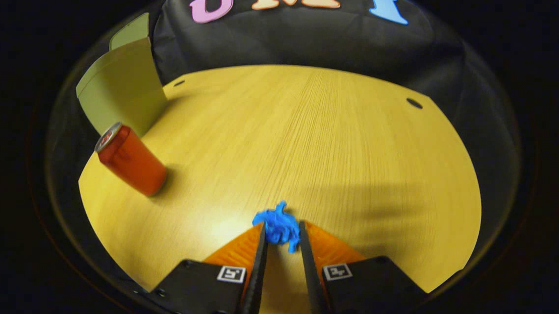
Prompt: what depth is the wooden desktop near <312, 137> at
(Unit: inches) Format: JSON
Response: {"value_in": 9.5}

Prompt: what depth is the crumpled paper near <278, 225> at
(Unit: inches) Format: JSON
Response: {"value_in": 5.5}

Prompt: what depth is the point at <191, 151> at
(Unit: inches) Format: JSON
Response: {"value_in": 9.4}

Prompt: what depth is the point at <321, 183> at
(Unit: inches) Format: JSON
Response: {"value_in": 7.3}

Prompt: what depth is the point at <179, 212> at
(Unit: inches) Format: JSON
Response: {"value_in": 6.6}

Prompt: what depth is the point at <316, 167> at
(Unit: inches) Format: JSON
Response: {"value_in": 7.9}

